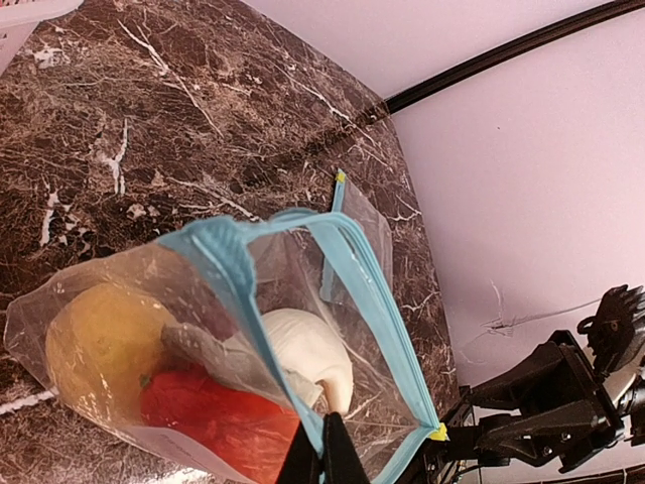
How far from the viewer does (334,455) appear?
0.068m

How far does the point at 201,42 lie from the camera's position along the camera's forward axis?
34.2cm

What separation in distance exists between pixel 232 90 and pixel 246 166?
10.1 cm

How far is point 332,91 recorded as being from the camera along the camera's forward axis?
56.8 centimetres

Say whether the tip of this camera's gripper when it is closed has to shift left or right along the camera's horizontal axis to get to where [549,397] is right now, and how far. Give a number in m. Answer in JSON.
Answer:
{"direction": "right", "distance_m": 0.174}

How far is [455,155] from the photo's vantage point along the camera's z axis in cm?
76.2

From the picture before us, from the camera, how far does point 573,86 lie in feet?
1.870

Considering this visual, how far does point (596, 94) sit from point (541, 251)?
1.267 ft

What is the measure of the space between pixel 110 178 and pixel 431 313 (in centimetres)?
57.4

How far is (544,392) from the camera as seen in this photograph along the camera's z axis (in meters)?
0.207

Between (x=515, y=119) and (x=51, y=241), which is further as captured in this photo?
(x=515, y=119)

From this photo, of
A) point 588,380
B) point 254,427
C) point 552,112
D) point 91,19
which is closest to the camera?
point 254,427

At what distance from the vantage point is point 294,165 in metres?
0.414

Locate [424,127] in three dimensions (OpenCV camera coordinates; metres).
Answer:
(0.281, -0.294, 0.814)

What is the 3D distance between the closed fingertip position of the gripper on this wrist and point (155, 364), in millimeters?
94

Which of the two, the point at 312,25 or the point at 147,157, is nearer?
the point at 147,157

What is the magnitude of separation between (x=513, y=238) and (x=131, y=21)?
0.764 meters

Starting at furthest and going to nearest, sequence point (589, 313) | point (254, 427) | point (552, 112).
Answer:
point (552, 112), point (589, 313), point (254, 427)

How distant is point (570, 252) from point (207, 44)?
741 mm

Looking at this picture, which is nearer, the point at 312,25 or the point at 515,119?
the point at 312,25

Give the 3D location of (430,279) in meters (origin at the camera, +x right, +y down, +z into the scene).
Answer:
(0.233, 0.072, 0.660)

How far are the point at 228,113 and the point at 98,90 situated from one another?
5.79 inches

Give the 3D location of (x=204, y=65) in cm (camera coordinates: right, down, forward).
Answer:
(-12.2, -19.9, 33.7)

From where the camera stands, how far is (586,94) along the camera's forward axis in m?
0.553

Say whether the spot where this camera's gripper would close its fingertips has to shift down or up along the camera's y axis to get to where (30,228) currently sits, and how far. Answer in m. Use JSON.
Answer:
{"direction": "up", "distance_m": 0.064}

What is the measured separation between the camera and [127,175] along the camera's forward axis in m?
0.239

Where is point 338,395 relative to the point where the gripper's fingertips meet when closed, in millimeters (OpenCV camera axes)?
(10, 22, 69)
